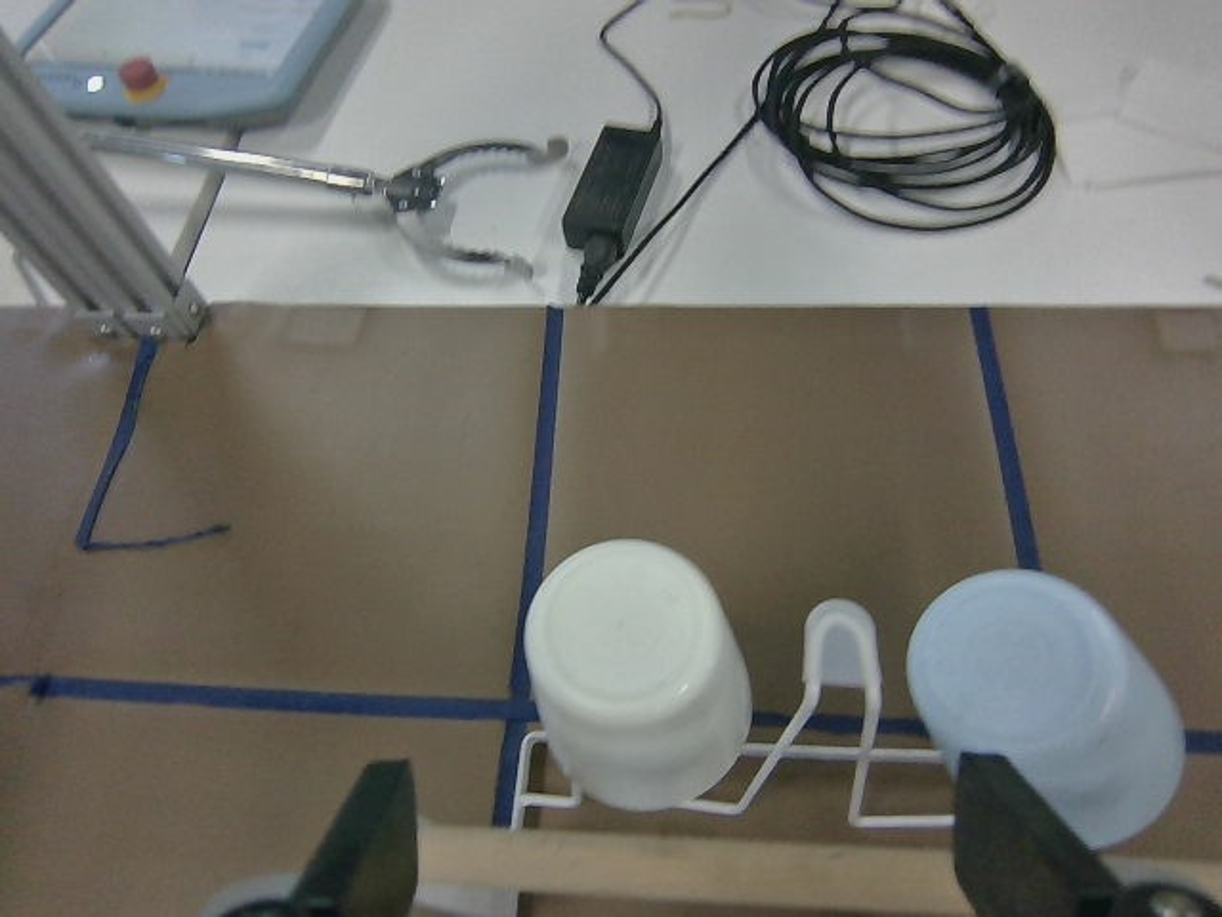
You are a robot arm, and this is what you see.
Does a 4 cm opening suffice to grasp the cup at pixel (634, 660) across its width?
no
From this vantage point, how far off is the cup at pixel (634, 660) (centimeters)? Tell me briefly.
The distance from the camera to the cup at pixel (634, 660) is 24.7 cm.
